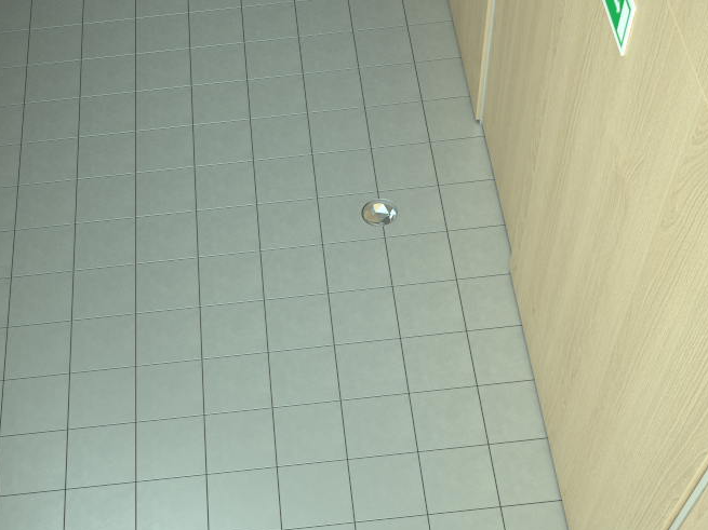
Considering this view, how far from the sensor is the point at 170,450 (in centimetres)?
417

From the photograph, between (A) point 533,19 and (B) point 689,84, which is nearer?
(B) point 689,84

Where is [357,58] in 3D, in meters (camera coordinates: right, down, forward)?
(0.02, -1.13, 5.91)

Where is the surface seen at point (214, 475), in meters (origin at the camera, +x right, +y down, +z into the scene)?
(-0.63, 0.92, 4.08)

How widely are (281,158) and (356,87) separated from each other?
26.4 inches

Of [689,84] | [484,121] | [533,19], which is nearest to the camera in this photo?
[689,84]

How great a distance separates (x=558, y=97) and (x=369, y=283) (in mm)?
1404

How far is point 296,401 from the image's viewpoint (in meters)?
4.33

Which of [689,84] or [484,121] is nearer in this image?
[689,84]

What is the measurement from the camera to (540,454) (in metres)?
4.09

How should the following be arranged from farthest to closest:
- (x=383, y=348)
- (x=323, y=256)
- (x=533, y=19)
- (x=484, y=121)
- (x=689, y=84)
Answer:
(x=484, y=121) → (x=323, y=256) → (x=383, y=348) → (x=533, y=19) → (x=689, y=84)

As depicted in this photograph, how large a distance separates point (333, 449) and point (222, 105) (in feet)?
7.80

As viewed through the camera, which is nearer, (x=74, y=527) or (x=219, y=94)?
(x=74, y=527)

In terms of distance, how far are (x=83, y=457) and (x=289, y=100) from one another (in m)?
2.48

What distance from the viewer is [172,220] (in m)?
5.12

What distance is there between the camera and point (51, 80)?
5.89 m

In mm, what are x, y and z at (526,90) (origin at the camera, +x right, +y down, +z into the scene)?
(751, -719, 4410)

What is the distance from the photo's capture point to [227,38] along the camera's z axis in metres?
6.08

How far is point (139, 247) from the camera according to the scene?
197 inches

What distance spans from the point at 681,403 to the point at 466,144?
3.03 metres

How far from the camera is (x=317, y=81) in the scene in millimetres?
5794

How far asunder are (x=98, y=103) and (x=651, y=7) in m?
3.72

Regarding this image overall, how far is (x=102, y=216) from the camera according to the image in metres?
5.16
